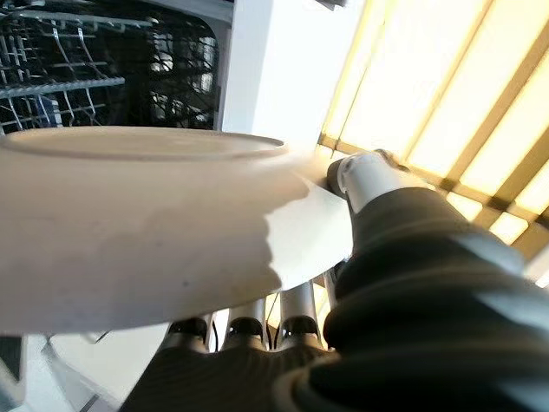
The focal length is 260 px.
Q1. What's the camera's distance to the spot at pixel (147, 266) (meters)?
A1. About 0.078m.

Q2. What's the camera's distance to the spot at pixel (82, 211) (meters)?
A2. About 0.078m.

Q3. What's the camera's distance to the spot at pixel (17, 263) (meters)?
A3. About 0.071m.

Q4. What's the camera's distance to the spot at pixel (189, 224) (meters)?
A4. About 0.083m.

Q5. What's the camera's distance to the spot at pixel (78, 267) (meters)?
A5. About 0.074m.

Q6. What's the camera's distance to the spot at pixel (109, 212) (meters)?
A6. About 0.079m.

